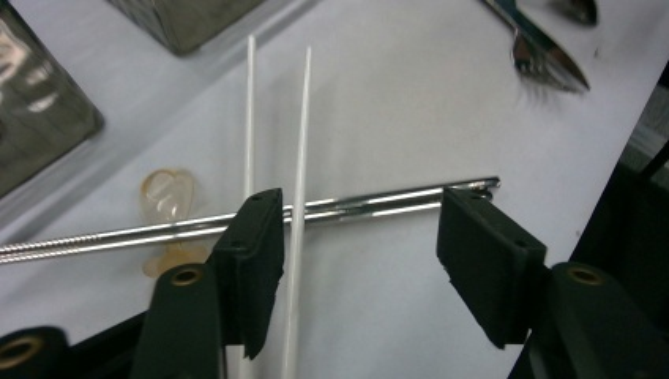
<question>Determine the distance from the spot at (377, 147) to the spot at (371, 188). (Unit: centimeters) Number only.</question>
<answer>3</answer>
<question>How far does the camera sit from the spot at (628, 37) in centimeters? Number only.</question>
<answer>26</answer>
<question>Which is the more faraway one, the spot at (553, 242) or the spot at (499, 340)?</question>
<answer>spot at (553, 242)</answer>
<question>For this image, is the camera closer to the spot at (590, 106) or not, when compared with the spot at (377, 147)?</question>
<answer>No.</answer>
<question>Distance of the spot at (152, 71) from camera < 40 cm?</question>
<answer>Yes.</answer>
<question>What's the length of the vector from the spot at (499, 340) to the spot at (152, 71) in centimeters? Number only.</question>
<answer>22</answer>
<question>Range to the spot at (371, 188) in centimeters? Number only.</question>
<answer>19</answer>
